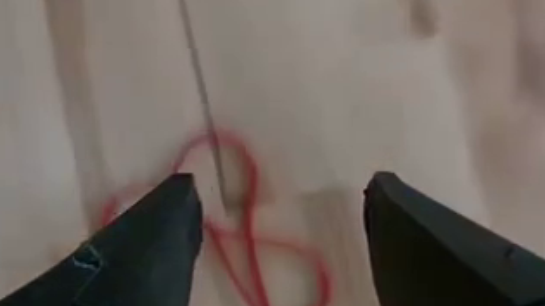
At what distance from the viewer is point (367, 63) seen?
0.195 meters

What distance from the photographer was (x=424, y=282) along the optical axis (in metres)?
0.084

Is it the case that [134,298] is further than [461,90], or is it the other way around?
[461,90]

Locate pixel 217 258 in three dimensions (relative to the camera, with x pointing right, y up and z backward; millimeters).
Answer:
(-18, -34, -184)

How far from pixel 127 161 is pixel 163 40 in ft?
0.137

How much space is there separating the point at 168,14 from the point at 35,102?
0.052m

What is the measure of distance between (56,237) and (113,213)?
0.019 meters

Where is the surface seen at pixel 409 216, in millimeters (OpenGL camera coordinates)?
(20, -9, -87)

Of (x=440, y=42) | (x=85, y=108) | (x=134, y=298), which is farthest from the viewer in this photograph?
(x=440, y=42)

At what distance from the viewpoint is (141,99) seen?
0.182m

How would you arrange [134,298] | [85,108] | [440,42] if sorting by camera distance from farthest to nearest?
1. [440,42]
2. [85,108]
3. [134,298]

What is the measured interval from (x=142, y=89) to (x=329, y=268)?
8.5 cm

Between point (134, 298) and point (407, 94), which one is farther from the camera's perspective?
point (407, 94)

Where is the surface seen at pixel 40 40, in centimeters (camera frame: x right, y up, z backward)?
(-7.6, 3.7, -17.7)

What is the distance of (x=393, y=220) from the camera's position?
0.093m

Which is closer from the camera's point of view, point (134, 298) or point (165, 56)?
point (134, 298)

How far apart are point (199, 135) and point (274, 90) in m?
0.029

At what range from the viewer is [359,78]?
0.639 feet

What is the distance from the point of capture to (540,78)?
20.6 cm

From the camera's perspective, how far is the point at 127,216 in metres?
0.083

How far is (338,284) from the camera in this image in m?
0.191

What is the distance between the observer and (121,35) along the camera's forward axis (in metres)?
0.181

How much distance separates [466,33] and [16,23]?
0.155 metres
